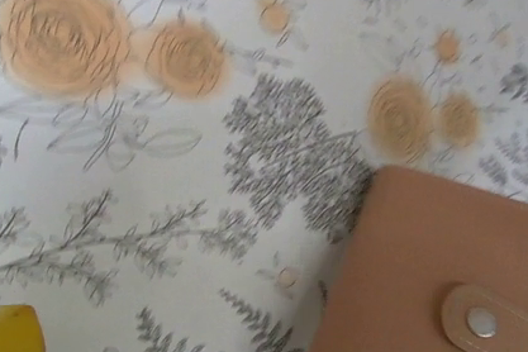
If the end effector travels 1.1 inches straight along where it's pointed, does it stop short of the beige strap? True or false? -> true
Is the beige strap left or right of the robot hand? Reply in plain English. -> Confirmed: right.
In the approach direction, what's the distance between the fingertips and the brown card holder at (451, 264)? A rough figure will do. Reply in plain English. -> Around 3 inches to go.
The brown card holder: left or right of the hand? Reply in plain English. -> That's right.
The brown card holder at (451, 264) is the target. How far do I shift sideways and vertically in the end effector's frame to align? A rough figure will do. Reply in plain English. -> Move the gripper 2 inches right and 2 inches down.
